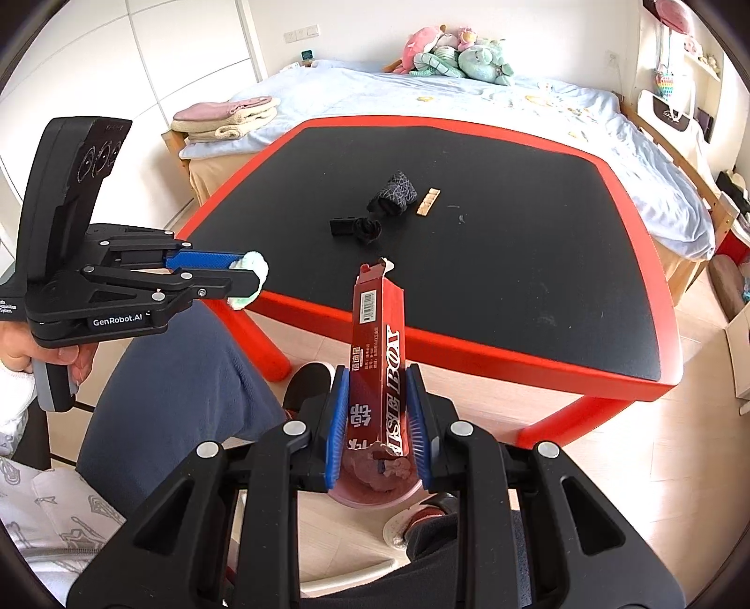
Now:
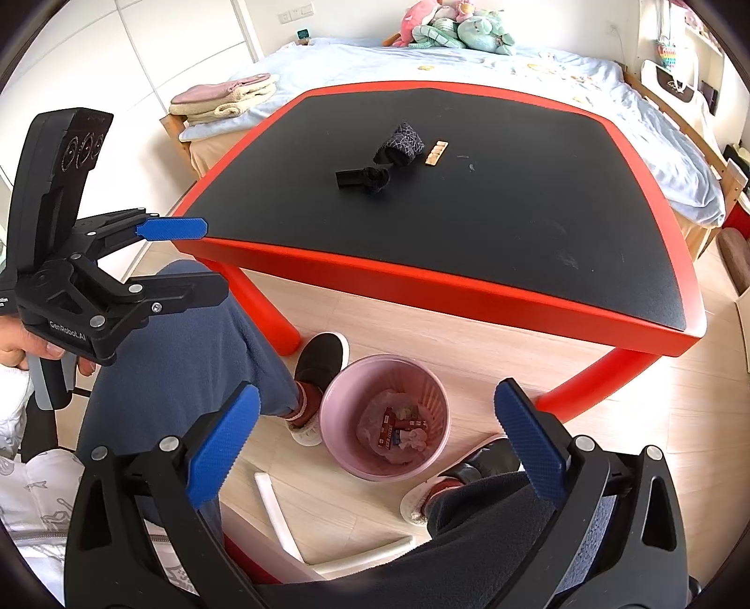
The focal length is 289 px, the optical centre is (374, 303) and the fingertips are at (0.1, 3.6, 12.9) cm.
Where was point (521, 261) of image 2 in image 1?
[502, 320]
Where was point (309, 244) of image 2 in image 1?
[302, 297]
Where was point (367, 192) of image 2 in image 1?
[359, 243]
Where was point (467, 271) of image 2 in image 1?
[450, 331]
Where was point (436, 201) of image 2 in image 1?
[425, 256]
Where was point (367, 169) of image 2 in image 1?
[360, 220]
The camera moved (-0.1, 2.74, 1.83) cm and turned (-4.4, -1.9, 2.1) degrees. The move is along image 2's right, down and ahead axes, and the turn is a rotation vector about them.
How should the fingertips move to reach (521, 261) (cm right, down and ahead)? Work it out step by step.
In image 1: (502, 320)
Lens distortion: too large to triangulate
Depth by eye ≈ 21.6 cm
Right of the camera ≈ 12.2 cm
Down from the camera ≈ -3.5 cm
From the fingertips = (right, down, depth) − fingertips = (12.2, -3.5, 21.6) − (0.1, 3.6, 12.9) = (12.1, -7.1, 8.7) cm
Would the fingertips close on that exact spot? no
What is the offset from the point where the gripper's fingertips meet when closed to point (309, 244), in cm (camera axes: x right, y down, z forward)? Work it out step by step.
In image 1: (302, 297)
Lens distortion: small
Corrected for the turn = (302, 297) rotated by (4.4, 1.9, -2.1) degrees = (311, 277)
Disparity in y = 277 − 244 = 33 px
Pixels from centre = 277 − 303 = -26 px
Depth = (focal length × move down − pixels from centre × move ahead) / disparity = (289 × 2.74 − (-26) × 1.83) / 33 = (791.86 − (-47.58)) / 33 = 839.44 / 33 = 25.4 cm
Right of the camera ≈ -5.9 cm
Down from the camera ≈ -5.4 cm
From the fingertips = (right, down, depth) − fingertips = (-5.9, -5.4, 25.4) − (0.1, 3.6, 12.9) = (-6.0, -9.0, 12.5) cm
Would the fingertips close on that exact spot? no
